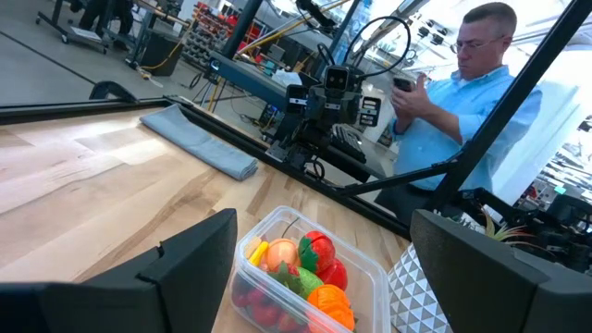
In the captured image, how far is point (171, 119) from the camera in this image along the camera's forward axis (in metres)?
0.637

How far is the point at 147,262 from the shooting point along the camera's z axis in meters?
0.066

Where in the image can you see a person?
[453, 92]

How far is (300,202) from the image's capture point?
0.615 meters

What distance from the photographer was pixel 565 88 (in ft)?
10.961

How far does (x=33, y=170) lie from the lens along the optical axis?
1.092 ft

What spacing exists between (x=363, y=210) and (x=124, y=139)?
21.75 inches

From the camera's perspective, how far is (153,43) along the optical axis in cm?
328.4

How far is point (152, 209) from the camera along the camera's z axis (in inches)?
14.96

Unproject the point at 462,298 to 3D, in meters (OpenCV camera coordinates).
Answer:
(0.044, 0.034, 0.079)

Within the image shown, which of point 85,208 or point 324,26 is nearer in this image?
point 85,208

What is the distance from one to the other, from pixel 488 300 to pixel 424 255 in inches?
1.10

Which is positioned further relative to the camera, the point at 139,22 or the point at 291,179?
the point at 139,22

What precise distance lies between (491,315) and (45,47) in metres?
3.443

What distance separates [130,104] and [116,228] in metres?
0.364

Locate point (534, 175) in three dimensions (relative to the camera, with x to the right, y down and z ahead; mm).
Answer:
(2822, 69, 3547)

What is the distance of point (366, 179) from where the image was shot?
0.960 meters

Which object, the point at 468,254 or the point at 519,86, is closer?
the point at 468,254
